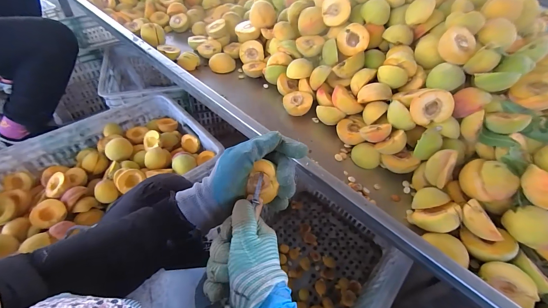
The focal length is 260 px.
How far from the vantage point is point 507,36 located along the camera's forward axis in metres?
0.454

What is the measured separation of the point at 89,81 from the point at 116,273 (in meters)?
1.019

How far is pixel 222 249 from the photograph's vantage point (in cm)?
27.8

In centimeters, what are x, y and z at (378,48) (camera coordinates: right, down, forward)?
(23.3, -23.4, 56.5)

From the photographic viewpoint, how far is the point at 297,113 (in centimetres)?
55.8

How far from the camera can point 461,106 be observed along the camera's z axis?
1.416ft

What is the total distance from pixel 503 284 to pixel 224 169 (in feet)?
1.266

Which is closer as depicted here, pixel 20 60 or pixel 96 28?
pixel 20 60

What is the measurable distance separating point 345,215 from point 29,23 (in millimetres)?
1154

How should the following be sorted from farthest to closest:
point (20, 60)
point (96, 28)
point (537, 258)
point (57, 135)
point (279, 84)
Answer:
point (96, 28), point (20, 60), point (57, 135), point (279, 84), point (537, 258)

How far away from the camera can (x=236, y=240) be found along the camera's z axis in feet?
0.879

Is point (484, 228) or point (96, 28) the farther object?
point (96, 28)

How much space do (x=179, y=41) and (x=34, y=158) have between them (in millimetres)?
507

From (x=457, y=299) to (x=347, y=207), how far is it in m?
0.211

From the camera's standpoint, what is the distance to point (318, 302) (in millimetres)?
674

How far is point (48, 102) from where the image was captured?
0.873m

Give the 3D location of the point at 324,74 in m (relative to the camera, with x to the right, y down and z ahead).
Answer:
(0.109, -0.170, 0.550)

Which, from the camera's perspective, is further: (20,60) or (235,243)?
(20,60)

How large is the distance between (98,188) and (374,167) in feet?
2.090

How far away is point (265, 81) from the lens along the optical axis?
0.654m

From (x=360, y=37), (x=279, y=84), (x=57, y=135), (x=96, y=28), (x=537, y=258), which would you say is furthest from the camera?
(x=96, y=28)

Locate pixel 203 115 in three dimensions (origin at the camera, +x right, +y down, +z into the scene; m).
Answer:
(-0.265, -0.146, 0.959)

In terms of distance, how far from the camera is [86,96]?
3.476 feet
